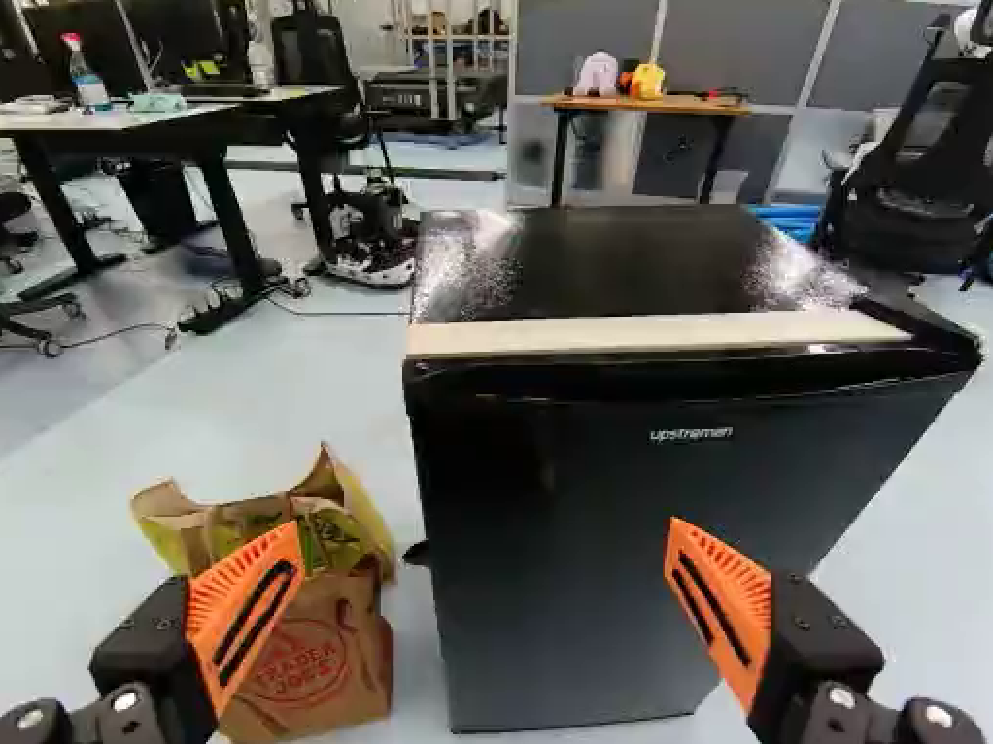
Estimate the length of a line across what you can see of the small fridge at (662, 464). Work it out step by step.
True size ≈ 44.5 cm
Edges: (419, 473), (903, 457)
Size in the image = sqrt((903 - 419)^2 + (473 - 457)^2) = 484 px
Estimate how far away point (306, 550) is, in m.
0.929
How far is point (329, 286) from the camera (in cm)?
229.1
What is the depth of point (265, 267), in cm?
224.4
